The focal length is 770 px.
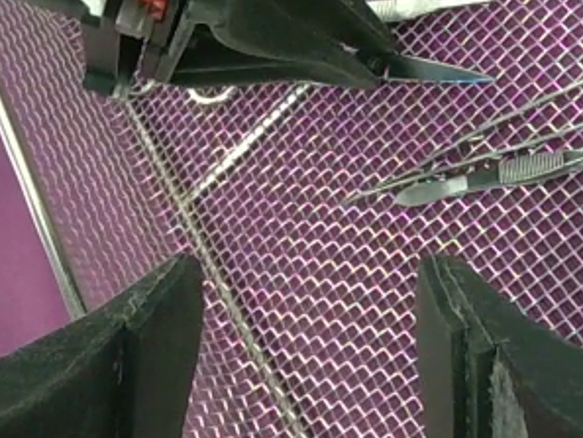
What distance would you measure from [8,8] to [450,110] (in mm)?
226

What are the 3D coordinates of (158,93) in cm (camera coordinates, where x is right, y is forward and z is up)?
(-6.2, 36.6, 5.9)

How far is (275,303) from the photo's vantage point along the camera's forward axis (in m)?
0.31

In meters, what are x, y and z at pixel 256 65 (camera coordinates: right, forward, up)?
(-0.012, 0.272, 0.054)

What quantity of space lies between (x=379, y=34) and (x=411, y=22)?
25mm

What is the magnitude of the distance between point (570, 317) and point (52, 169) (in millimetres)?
207

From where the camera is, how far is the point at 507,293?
0.26m

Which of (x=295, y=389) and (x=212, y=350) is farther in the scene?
(x=212, y=350)

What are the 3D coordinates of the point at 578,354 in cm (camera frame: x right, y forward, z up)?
(3.5, 9.2, -1.6)

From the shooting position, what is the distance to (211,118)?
343mm

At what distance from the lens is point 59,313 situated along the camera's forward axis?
37.9cm

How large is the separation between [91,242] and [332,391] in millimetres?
109

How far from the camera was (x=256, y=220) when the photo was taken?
319 mm

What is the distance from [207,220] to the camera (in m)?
0.34

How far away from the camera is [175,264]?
0.14m

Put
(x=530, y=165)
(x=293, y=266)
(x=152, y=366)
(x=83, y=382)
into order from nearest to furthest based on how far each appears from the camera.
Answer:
(x=83, y=382) → (x=152, y=366) → (x=530, y=165) → (x=293, y=266)

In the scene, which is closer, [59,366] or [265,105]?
[59,366]

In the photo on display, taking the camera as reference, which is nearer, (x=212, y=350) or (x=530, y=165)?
(x=530, y=165)

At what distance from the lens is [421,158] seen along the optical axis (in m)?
0.28

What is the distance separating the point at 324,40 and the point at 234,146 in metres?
0.09

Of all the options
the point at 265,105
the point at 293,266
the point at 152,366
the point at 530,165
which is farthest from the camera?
the point at 265,105

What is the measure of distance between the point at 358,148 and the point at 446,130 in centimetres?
3.6

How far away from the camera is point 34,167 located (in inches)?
12.23
